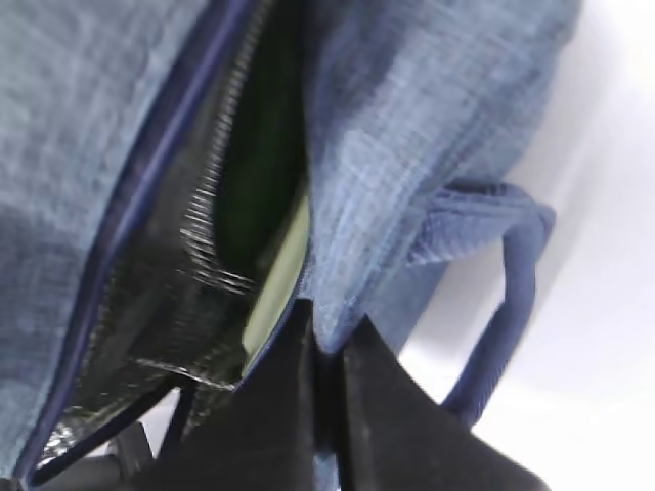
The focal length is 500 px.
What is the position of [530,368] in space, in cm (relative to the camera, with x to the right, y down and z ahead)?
(8.9, 6.3, 22.4)

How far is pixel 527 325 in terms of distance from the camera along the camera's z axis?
0.227 meters

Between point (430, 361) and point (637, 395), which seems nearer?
point (637, 395)

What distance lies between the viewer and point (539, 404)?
220 mm

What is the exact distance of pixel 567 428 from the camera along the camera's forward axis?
8.26 inches

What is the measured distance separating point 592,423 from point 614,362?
0.089 feet

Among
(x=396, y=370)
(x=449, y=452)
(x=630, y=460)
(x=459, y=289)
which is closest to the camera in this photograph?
(x=449, y=452)

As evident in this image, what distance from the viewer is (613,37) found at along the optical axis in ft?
0.681

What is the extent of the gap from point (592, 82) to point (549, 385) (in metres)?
0.130

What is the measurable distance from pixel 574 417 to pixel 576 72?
0.146 meters

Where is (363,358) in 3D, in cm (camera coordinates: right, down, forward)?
(0.6, 2.3, 8.9)

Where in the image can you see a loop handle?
[507, 297]

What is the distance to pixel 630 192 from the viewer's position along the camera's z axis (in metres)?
0.198

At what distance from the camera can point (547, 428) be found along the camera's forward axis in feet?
0.711

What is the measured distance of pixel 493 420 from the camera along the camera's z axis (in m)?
0.237

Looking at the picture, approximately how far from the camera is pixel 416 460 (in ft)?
0.199

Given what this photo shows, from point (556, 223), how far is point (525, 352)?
59 mm

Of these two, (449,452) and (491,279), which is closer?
(449,452)
